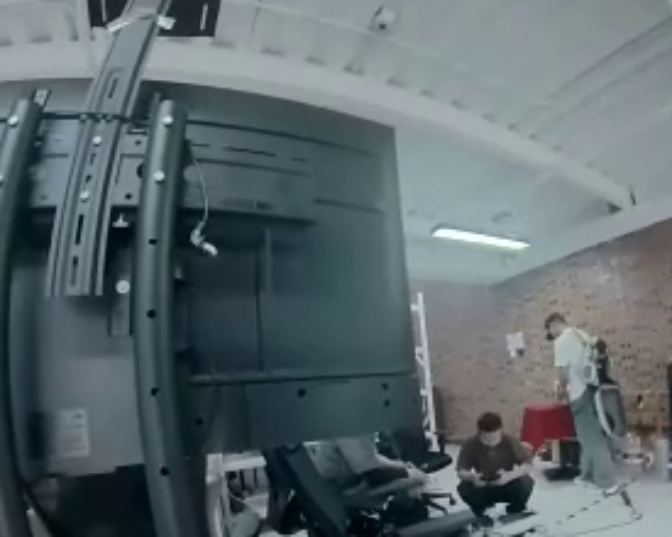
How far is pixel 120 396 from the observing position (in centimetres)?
45.4

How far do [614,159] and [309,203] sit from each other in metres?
3.027

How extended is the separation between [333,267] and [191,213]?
9.55 inches

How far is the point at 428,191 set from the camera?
321.0cm

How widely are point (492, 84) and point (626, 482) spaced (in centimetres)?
302.5

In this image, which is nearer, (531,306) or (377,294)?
(377,294)

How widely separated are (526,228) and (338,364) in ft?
11.932

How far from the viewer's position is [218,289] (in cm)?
58.8

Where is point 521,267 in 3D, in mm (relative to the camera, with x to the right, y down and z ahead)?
(2021, -102, 3831)

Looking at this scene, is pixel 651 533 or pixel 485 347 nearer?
pixel 651 533

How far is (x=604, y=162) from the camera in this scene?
100.86 inches

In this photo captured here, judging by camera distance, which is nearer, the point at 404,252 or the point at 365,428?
the point at 365,428

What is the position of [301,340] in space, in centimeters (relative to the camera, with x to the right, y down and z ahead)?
(-5.6, 11.2, 59.7)

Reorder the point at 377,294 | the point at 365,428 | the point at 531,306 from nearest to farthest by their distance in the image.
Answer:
the point at 365,428 < the point at 377,294 < the point at 531,306

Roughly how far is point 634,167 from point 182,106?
3.331 metres

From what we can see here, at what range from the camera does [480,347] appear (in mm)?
4215

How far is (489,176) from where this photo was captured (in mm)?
2910

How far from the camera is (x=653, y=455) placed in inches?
75.17

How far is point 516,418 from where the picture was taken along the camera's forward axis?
3500mm

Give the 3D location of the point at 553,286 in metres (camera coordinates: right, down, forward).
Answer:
(2.247, 0.084, 3.487)

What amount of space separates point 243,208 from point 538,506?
2.547 meters

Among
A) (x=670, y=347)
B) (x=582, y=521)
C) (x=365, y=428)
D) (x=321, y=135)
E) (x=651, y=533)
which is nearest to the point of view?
(x=365, y=428)

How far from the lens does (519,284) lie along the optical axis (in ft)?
12.831
